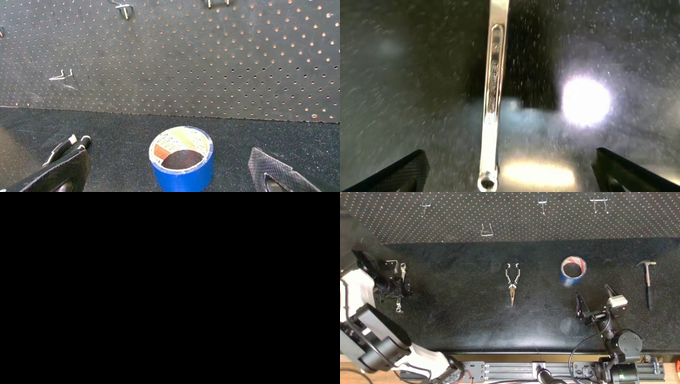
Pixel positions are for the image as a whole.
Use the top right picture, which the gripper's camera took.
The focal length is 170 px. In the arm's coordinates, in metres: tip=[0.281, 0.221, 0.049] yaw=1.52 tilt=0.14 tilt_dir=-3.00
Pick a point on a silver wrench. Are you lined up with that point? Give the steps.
Silver wrench: pixel (491, 106)
Spot straight below the gripper: (510, 120)
Gap right in the image ≈ -0.016 m
Gap up in the image ≈ 0.011 m
Image right, in the arm's axes = (cos(yaw), sin(yaw)) = (cos(1.52), sin(1.52)) = (0.051, 0.999)
Image up, in the arm's axes = (-sin(yaw), cos(yaw)) = (-0.999, 0.051)
Move = gap right × image right + gap up × image up = -0.016 × (0.051, 0.999) + 0.011 × (-0.999, 0.051) = (-0.012, -0.015) m
Goal = tip + move = (0.281, 0.221) + (-0.012, -0.015) = (0.269, 0.206) m
Distance to move = √((-0.012)² + (-0.015)²) = 0.019 m
Lined up (within 0.02 m)? 0.019 < 0.02, so yes
